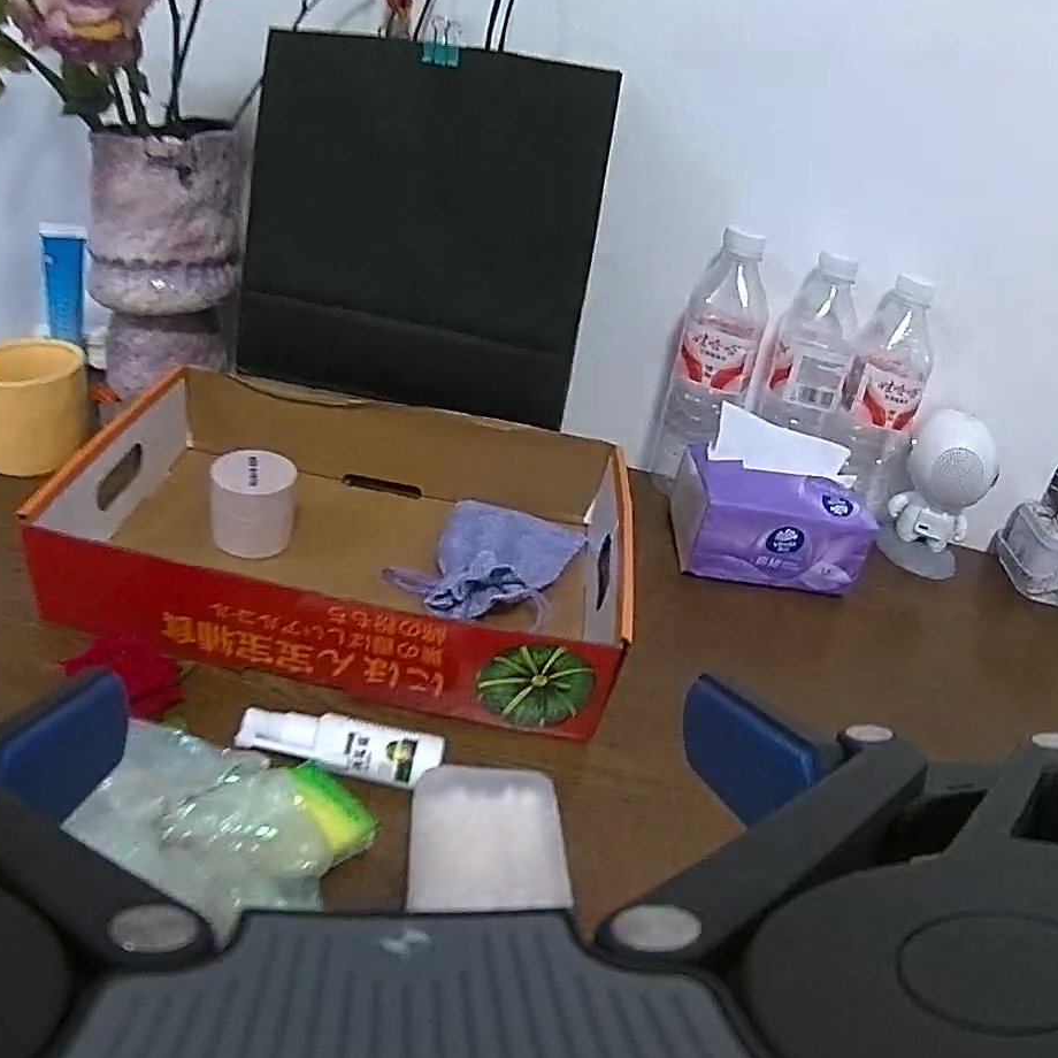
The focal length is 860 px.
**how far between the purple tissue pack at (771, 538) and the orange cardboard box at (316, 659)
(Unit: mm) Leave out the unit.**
329

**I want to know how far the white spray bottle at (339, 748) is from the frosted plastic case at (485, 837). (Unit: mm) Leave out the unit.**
87

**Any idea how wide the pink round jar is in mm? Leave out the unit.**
54

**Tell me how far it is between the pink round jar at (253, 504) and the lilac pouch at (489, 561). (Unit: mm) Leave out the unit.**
150

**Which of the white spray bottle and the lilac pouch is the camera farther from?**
lilac pouch

